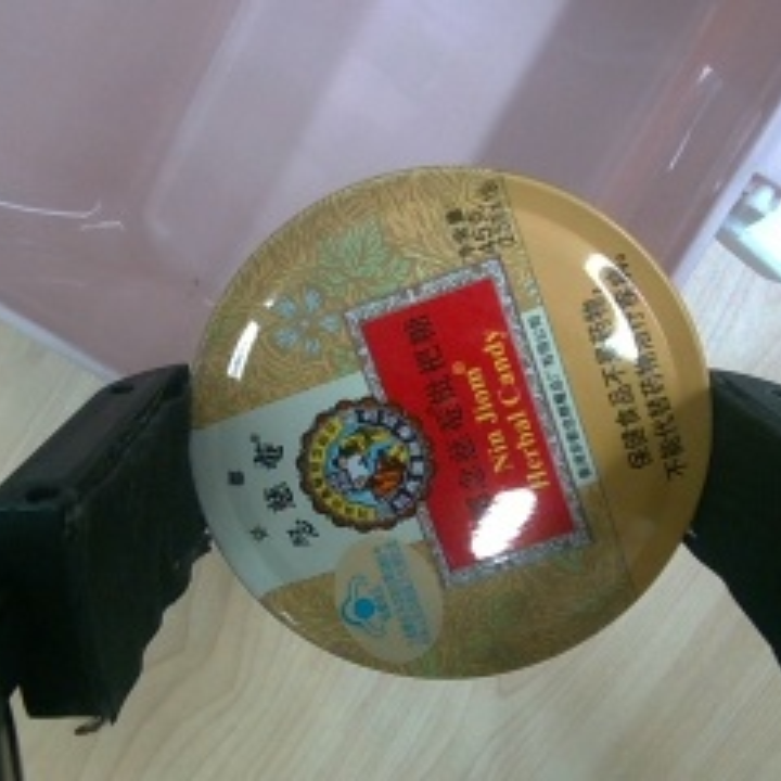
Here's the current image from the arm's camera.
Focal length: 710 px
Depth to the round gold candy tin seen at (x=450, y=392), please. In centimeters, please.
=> 9.0 cm.
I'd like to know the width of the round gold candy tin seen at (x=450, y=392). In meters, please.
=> 0.067 m.
